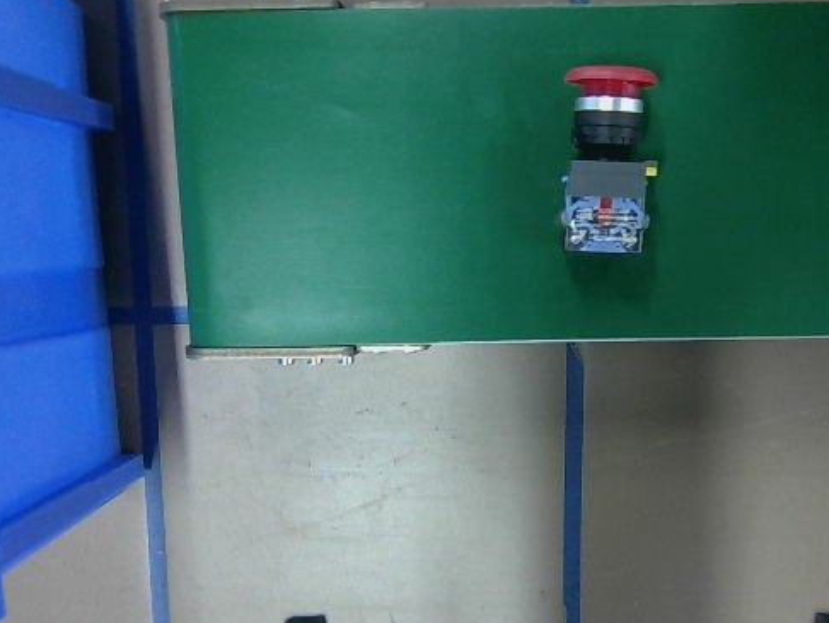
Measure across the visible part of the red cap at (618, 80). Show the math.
Physical size ≈ 4.1 cm
Opposite edges: (565, 77), (657, 83)
Apparent size = sqrt((657 - 565)^2 + (83 - 77)^2) = 92 px
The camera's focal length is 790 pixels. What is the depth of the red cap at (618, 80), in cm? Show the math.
Depth = focal length * physical size / apparent size = 790 * 4.1 / 92 = 35.2 cm
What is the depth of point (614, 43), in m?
0.35
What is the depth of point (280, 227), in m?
0.36
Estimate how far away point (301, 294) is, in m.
0.37
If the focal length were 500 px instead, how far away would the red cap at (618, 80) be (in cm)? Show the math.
Depth = focal length * physical size / apparent size = 500 * 4.1 / 92 = 22.3 cm
